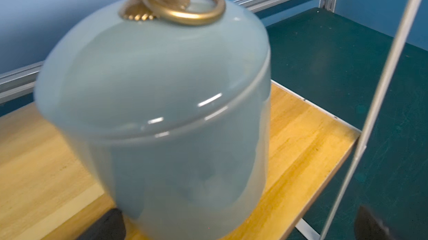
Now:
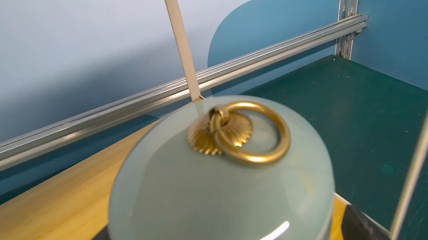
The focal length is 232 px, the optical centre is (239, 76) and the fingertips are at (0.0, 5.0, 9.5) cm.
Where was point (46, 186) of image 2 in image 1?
[27, 110]
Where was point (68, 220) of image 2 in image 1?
[54, 136]
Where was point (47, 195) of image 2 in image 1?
[29, 117]
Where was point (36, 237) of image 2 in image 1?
[22, 151]
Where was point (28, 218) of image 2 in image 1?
[10, 136]
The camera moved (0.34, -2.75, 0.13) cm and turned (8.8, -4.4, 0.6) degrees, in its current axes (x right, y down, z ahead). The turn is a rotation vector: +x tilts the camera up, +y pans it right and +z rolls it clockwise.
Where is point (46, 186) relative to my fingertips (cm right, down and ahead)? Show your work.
Match in image 1: (27, 110)
Lens distortion: small, but non-square pixels can throw off triangulation
Depth ≈ 18.1 cm
Right of the camera ≈ -15.1 cm
Down from the camera ≈ 8.0 cm
From the fingertips = (right, down, depth) - fingertips = (-15.1, 8.0, 18.1) - (0.0, 5.0, 9.5) = (-15.1, 3.0, 8.6) cm
Between the fingers? no
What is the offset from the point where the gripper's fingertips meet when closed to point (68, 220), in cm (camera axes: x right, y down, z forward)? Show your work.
Match in image 1: (54, 136)
Lens distortion: small, but non-square pixels can throw off triangulation
Depth ≈ 15.5 cm
Right of the camera ≈ -11.4 cm
Down from the camera ≈ 9.0 cm
From the fingertips = (right, down, depth) - fingertips = (-11.4, 9.0, 15.5) - (0.0, 5.0, 9.5) = (-11.4, 4.0, 6.0) cm
Between the fingers? no
